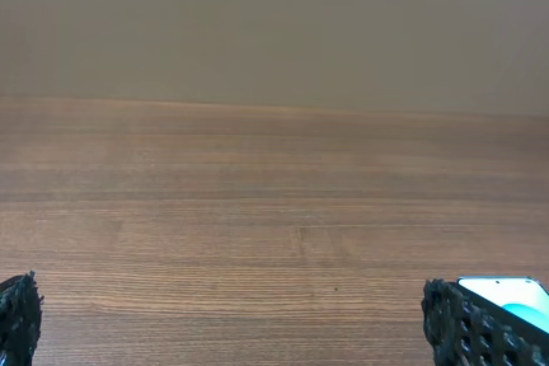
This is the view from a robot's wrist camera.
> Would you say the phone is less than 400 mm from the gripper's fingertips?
yes
